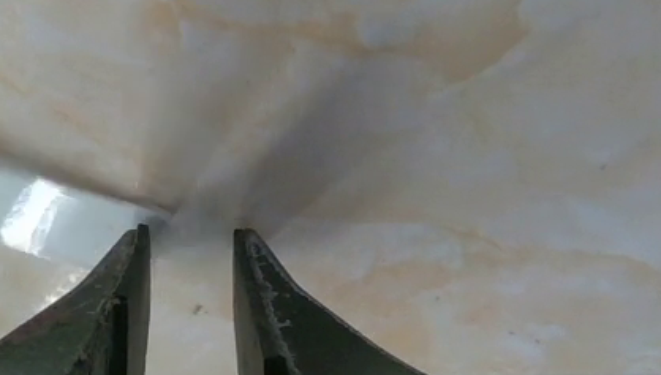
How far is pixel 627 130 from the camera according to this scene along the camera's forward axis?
0.136 m

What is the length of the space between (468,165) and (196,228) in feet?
0.191

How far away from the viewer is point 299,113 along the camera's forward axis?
5.13 inches

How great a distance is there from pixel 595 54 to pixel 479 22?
0.021 meters

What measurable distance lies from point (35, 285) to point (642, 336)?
144mm

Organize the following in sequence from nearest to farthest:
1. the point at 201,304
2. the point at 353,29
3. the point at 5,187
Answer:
the point at 353,29 → the point at 5,187 → the point at 201,304

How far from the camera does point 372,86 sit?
12.7 centimetres

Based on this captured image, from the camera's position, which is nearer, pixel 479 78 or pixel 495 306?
pixel 479 78

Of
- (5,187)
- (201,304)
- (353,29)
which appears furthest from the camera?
(201,304)

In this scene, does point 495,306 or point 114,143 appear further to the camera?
point 495,306

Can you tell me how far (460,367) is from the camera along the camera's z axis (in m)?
0.182

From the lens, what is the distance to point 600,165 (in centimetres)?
14.1

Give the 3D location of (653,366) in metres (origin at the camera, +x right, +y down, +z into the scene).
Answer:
(0.076, 0.043, 0.182)

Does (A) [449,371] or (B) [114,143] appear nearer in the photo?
(B) [114,143]

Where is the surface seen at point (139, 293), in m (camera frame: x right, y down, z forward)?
(-0.035, 0.019, 0.122)

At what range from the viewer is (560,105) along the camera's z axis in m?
0.131

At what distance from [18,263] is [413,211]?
0.093 meters

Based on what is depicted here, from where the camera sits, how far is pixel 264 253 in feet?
0.411

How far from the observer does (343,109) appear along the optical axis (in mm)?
130

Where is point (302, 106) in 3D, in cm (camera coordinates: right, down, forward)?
(-0.6, -1.5, 12.9)

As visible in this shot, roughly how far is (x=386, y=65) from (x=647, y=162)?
0.054 m

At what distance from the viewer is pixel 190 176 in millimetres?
139

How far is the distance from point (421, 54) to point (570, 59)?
25 millimetres
